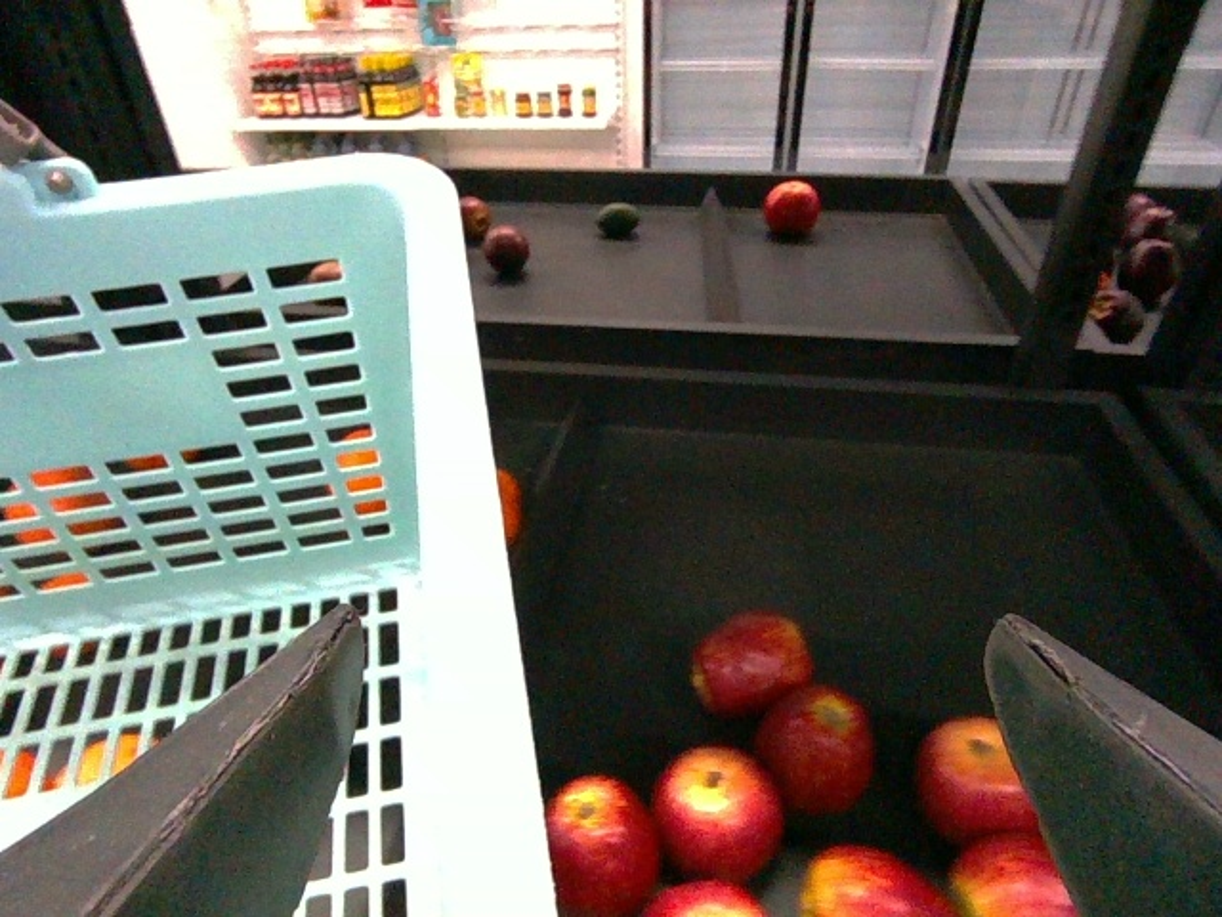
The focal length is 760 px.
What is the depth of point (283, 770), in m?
0.079
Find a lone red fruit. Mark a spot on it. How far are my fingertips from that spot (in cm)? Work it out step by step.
Where the fingertips would meet: at (670, 638), depth ≈ 10.0 cm
Lone red fruit: at (795, 205), depth ≈ 121.9 cm
Ahead = object depth − fingertip depth = 121.9 − 10.0 = 111.9 cm
Right of the fingertips ≈ 28.9 cm
Down from the fingertips ≈ -44.4 cm
Distance = √(ahead² + right² + down²) = √(111.9² + 28.9² + (-44.4)²) = 123.8 cm
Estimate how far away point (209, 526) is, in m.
0.336
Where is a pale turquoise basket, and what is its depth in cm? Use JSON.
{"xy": [251, 383], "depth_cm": 31.4}
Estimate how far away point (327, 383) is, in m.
0.330
